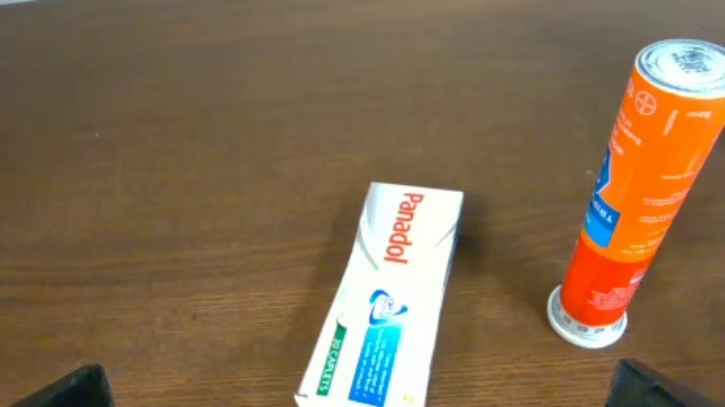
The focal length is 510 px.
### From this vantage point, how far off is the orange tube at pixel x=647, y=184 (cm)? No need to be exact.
16 centimeters.

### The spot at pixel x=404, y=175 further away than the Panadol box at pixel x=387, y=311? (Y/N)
Y.

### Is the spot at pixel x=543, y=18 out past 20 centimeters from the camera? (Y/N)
Y.

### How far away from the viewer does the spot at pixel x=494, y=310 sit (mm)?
248 millimeters.

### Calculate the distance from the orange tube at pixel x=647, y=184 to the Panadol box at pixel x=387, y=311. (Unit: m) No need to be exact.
0.11 meters.

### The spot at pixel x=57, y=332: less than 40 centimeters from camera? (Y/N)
Y.

